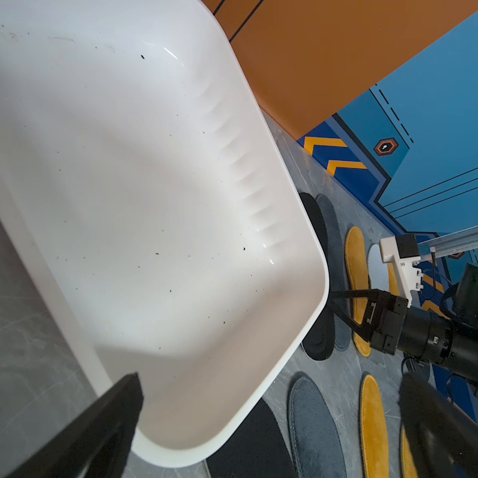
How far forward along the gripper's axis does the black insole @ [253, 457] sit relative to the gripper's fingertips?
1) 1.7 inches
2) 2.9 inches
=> 2)
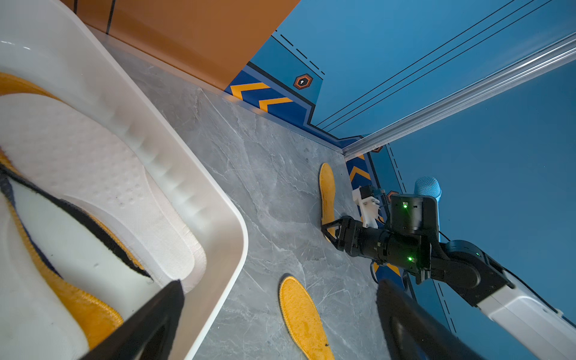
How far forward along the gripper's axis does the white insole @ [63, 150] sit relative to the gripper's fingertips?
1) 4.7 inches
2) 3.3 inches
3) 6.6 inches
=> 1)
